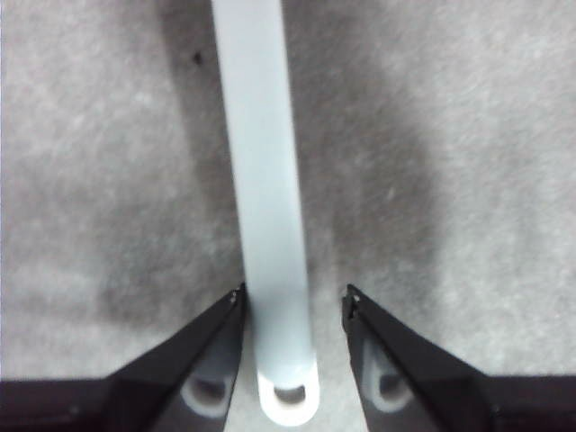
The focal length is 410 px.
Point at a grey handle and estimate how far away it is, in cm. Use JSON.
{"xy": [265, 180], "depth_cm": 11.6}
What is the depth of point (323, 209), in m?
0.136
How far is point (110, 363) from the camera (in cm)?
13.0
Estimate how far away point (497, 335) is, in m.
0.142
